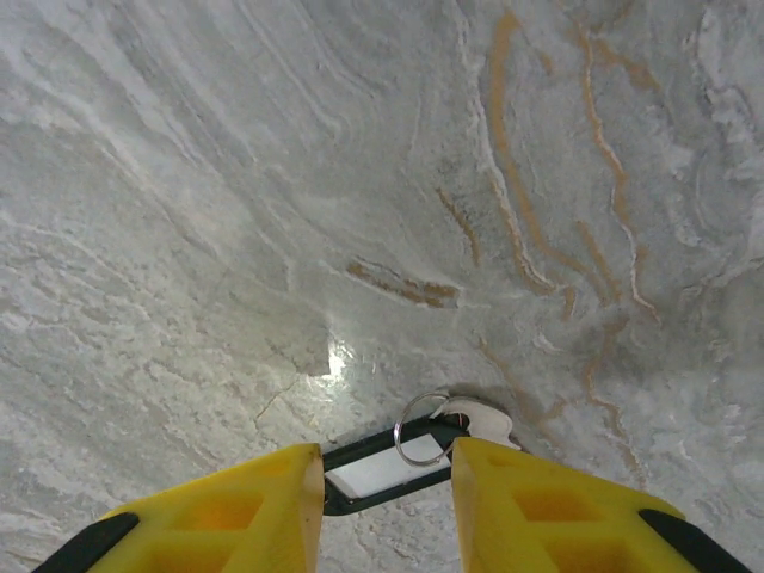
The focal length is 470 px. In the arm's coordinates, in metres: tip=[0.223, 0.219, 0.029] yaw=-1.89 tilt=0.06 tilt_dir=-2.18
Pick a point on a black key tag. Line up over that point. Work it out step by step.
Black key tag: at (388, 463)
Going straight down, the gripper lands at: (383, 404)
Error right in the picture ≈ 0.002 m
Error up in the picture ≈ -0.021 m
Picture right, in the arm's axes = (cos(yaw), sin(yaw)) = (cos(-1.89), sin(-1.89)) = (-0.314, -0.949)
Picture up, in the arm's axes = (-sin(yaw), cos(yaw)) = (0.949, -0.314)
Move = error right × picture right + error up × picture up = 0.002 × (-0.314, -0.949) + (-0.021) × (0.949, -0.314) = (-0.021, 0.005) m
Target = tip + move = (0.223, 0.219) + (-0.021, 0.005) = (0.202, 0.224) m
Distance to move = √((-0.021)² + 0.005²) = 0.022 m
Lined up to begin with (within 0.02 m)? 0.022 ≥ 0.02, so no
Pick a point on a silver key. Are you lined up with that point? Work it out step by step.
Silver key: at (484, 418)
Going straight down, the gripper lands at: (383, 404)
Error right in the picture ≈ 0.024 m
Error up in the picture ≈ -0.006 m
Picture right, in the arm's axes = (cos(yaw), sin(yaw)) = (cos(-1.89), sin(-1.89)) = (-0.314, -0.949)
Picture up, in the arm's axes = (-sin(yaw), cos(yaw)) = (0.949, -0.314)
Move = error right × picture right + error up × picture up = 0.024 × (-0.314, -0.949) + (-0.006) × (0.949, -0.314) = (-0.013, -0.021) m
Target = tip + move = (0.223, 0.219) + (-0.013, -0.021) = (0.210, 0.198) m
Distance to move = √((-0.013)² + (-0.021)²) = 0.025 m
Lined up (within 0.02 m)? 0.025 ≥ 0.02, so no
